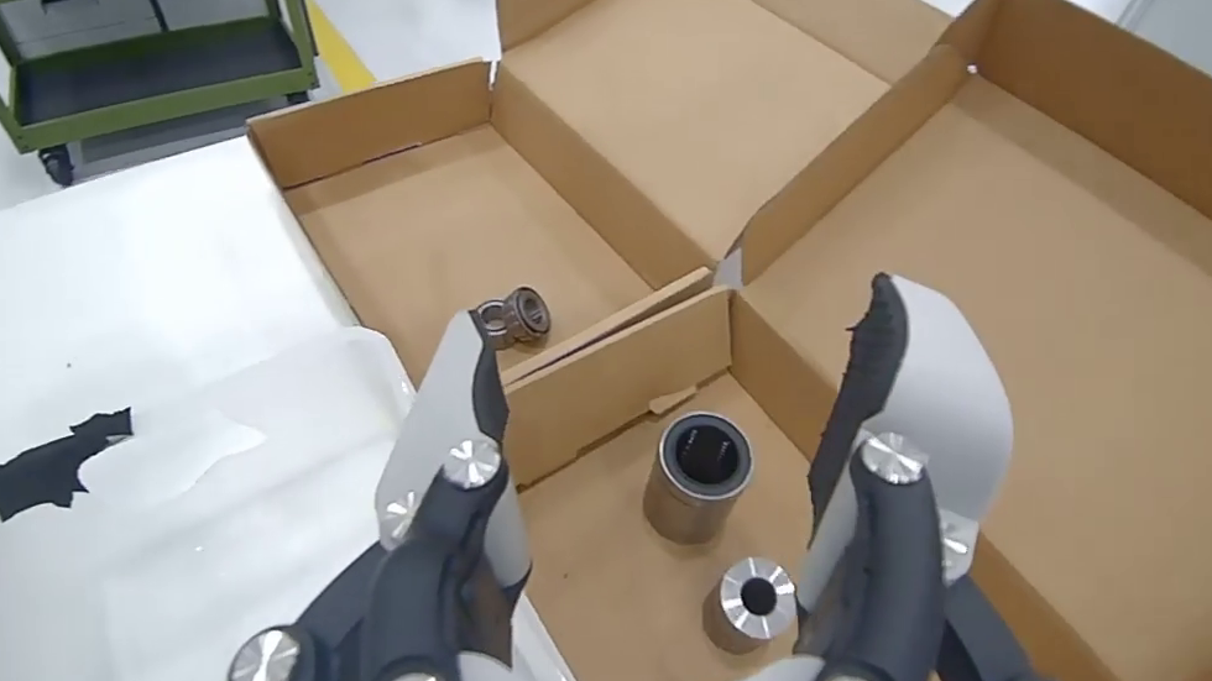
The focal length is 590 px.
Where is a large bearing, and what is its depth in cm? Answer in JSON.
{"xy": [704, 462], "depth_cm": 33.3}
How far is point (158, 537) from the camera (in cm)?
32.0
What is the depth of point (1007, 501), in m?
0.297
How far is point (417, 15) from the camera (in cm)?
192.1
